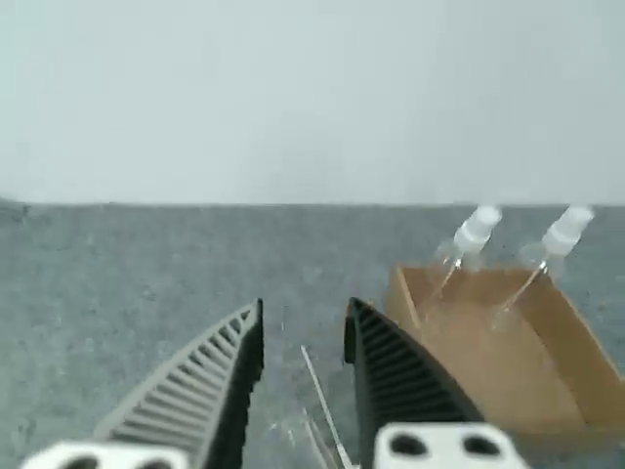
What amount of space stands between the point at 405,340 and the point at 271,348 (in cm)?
29.4

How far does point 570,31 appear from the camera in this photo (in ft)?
1.45

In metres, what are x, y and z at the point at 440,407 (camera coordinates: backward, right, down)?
(-0.082, 0.024, 0.032)

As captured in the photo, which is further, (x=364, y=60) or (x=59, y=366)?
(x=364, y=60)

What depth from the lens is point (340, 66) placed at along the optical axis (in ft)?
1.42

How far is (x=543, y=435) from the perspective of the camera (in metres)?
0.30

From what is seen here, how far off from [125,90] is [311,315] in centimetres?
27.5

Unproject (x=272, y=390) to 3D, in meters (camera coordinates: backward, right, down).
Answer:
(-0.355, -0.031, 0.123)

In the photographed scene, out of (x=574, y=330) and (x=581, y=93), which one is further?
(x=581, y=93)

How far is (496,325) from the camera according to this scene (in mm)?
431

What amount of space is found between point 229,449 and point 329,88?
0.41 meters

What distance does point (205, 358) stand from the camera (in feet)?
0.32

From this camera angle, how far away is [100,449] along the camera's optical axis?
0.07 meters

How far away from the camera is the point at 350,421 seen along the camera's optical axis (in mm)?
343

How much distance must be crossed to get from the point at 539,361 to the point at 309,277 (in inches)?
8.99

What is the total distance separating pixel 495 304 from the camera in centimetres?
44.7

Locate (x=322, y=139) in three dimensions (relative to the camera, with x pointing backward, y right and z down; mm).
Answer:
(-483, 13, -108)

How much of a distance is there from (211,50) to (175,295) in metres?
0.23

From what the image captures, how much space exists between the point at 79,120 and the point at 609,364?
0.51 meters

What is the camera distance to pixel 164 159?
18.64 inches

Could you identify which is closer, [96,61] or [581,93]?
[96,61]
